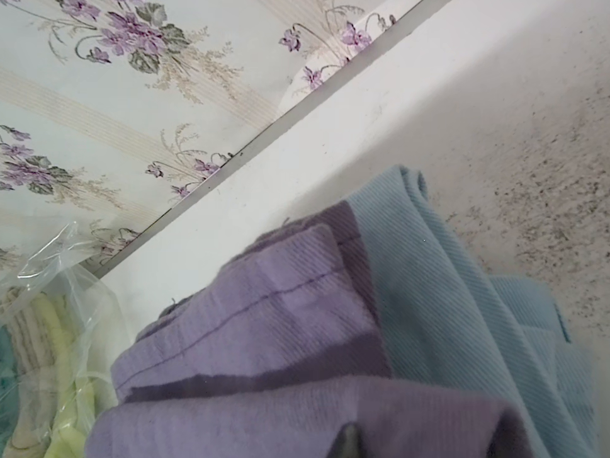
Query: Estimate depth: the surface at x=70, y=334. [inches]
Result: 21.9 in
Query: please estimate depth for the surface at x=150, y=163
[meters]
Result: 0.505 m
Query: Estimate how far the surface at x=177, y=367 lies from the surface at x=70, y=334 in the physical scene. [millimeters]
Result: 418 mm
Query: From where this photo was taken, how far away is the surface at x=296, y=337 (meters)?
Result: 0.128 m
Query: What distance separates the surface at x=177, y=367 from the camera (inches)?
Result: 7.6 in
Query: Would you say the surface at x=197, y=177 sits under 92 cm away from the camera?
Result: Yes
